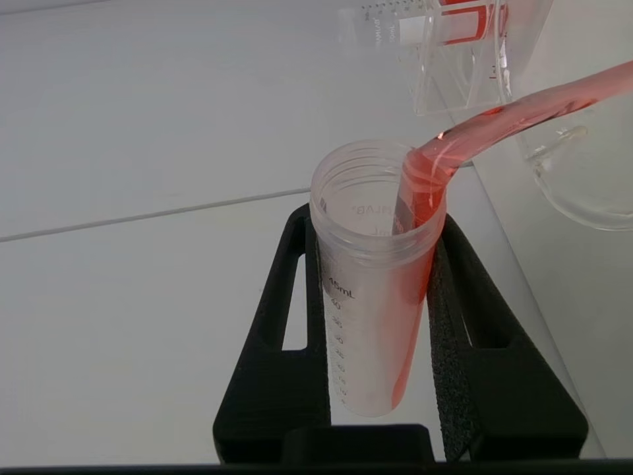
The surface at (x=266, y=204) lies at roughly 39 cm from the camera.
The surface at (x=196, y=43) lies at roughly 51 cm from the camera.
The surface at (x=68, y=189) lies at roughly 41 cm from the camera.
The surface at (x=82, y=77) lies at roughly 49 cm from the camera.
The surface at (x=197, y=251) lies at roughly 37 cm from the camera.
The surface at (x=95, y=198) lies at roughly 40 cm from the camera.
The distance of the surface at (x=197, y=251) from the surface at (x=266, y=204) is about 7 cm.
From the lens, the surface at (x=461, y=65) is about 28 cm away.
